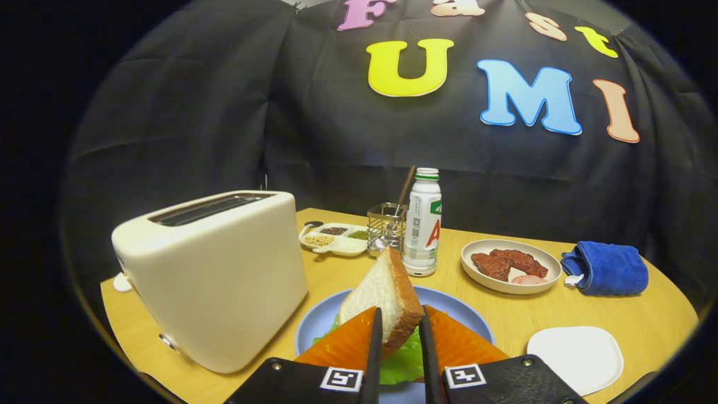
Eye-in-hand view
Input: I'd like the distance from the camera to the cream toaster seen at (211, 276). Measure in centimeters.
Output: 14.1 cm
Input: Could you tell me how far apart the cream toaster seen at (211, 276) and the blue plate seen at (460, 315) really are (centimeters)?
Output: 27.3 cm
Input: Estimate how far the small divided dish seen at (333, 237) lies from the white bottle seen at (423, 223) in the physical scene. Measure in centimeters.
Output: 22.9 cm
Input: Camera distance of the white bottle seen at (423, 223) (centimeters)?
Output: 35.6 cm
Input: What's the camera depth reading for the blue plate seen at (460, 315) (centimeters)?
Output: 23.2 cm
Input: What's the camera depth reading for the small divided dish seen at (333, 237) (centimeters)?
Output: 51.1 cm
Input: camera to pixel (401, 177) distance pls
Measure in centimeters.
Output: 73.0 cm
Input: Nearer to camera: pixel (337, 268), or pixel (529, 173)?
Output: pixel (337, 268)
